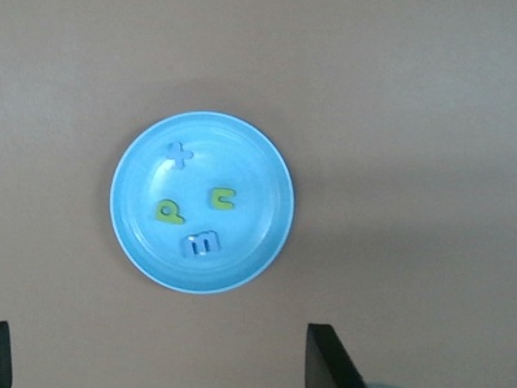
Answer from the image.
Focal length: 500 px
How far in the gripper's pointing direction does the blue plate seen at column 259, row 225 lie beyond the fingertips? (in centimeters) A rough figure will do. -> 40 centimeters
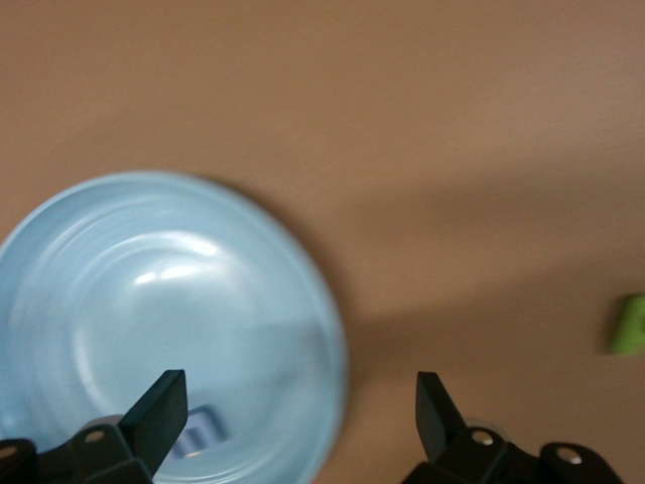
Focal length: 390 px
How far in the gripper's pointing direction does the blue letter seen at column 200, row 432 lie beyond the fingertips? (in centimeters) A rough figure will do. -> 5 centimeters
